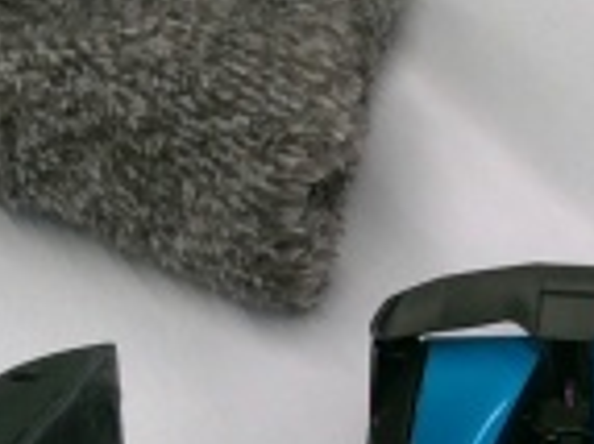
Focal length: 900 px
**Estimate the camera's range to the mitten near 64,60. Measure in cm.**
approx. 18.5 cm

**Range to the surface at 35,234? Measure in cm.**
approx. 20.4 cm

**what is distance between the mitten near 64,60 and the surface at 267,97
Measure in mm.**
approx. 44 mm

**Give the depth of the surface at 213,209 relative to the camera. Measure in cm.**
approx. 17.1 cm

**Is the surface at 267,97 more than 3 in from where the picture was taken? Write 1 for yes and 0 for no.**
1

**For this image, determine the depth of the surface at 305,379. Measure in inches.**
approx. 6.6 in

